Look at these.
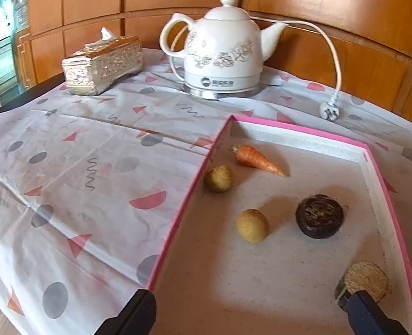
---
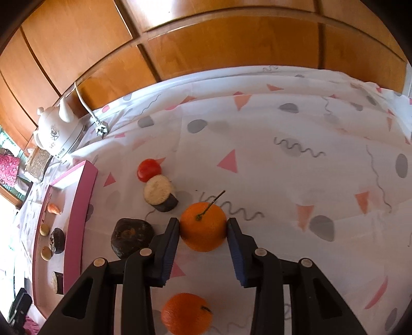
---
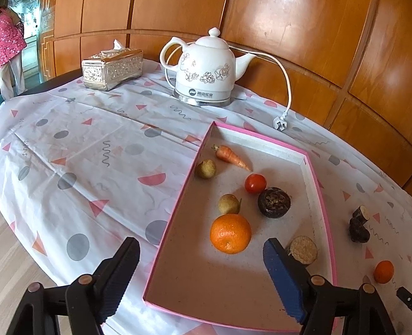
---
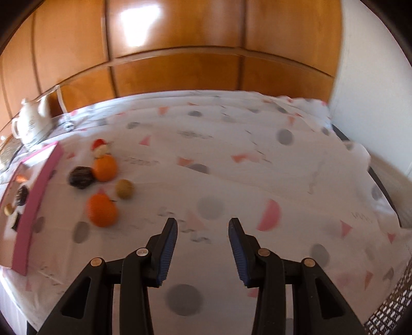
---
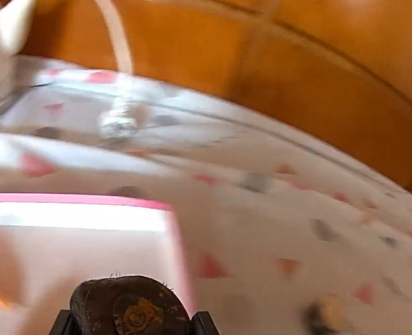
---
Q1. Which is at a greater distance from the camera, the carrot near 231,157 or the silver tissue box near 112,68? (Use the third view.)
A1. The silver tissue box lies farther out.

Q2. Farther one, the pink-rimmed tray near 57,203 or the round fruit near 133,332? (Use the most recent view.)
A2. The farther one is the pink-rimmed tray.

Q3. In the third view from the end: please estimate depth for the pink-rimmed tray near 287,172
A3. Approximately 12.3 inches.

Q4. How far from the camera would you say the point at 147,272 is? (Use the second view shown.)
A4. It's roughly 2.6 inches from the lens.

